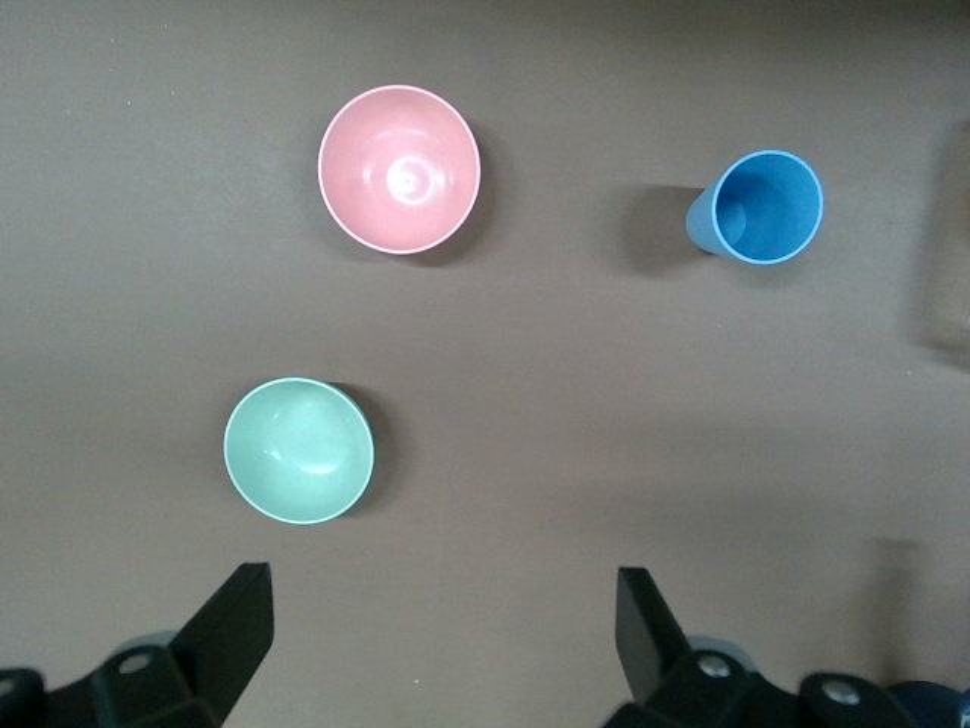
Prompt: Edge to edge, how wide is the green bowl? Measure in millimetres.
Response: ~133 mm

